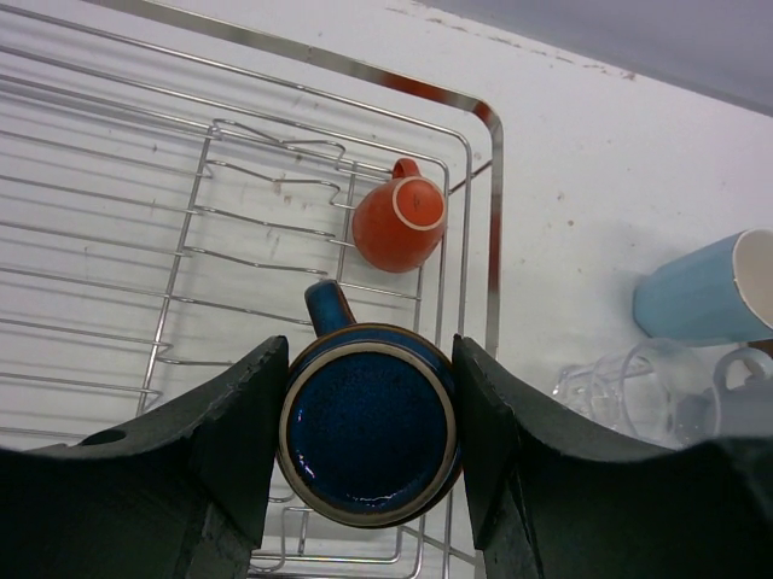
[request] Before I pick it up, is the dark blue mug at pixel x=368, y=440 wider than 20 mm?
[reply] yes
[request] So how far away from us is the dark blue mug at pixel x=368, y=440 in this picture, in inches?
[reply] 4.9 in
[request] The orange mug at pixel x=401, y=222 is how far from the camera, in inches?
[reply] 11.8 in
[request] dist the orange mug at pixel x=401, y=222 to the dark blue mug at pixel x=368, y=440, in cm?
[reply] 19.4 cm
